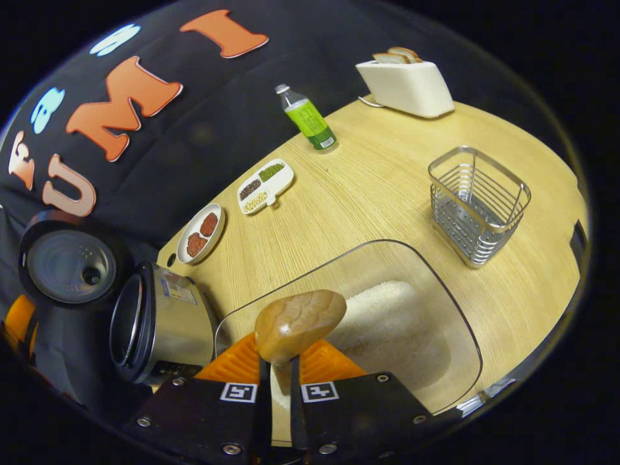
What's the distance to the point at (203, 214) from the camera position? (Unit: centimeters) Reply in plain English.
The depth of the point at (203, 214) is 58.6 cm.
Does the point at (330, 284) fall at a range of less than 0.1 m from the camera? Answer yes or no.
no
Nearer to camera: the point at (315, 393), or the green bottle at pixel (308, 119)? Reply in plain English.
Between the point at (315, 393) and the green bottle at pixel (308, 119), the one more in the foreground is the point at (315, 393).
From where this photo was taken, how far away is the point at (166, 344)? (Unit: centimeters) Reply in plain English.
The estimated depth of the point at (166, 344) from the camera is 17.9 cm.
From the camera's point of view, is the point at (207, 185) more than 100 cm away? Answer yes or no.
no
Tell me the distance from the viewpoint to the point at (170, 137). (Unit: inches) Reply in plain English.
The point at (170, 137) lies at roughly 18.7 in from the camera.
